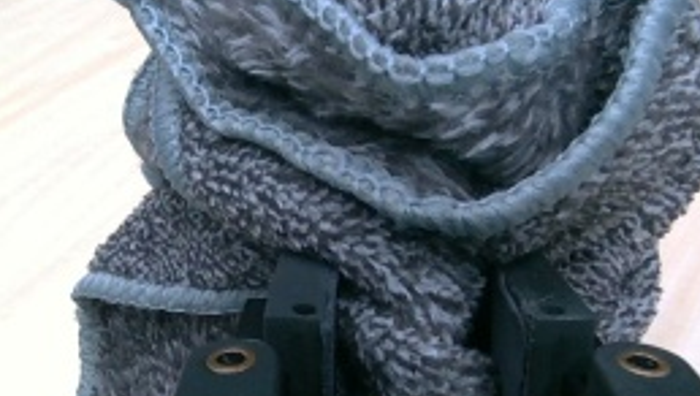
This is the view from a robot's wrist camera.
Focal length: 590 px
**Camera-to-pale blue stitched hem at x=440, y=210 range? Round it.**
As far as I can tell, the pale blue stitched hem at x=440, y=210 is 0.08 m from the camera.

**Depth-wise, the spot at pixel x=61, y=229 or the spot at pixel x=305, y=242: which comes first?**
Between the spot at pixel x=305, y=242 and the spot at pixel x=61, y=229, the nearer to the camera turns out to be the spot at pixel x=305, y=242.

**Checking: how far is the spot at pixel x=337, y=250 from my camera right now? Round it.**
The picture puts the spot at pixel x=337, y=250 at a depth of 0.08 m.

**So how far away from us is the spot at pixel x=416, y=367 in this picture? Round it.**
The estimated depth of the spot at pixel x=416, y=367 from the camera is 0.08 m.

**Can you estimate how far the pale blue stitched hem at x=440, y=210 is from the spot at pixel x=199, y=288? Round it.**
Measured in 3D, the distance from the spot at pixel x=199, y=288 to the pale blue stitched hem at x=440, y=210 is 0.04 m.

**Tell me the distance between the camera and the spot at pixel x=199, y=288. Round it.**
The range from the camera to the spot at pixel x=199, y=288 is 0.10 m.

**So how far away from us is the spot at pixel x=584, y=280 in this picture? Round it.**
The picture puts the spot at pixel x=584, y=280 at a depth of 0.09 m.

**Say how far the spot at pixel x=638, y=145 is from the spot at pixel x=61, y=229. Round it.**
The spot at pixel x=638, y=145 and the spot at pixel x=61, y=229 are 0.21 m apart.

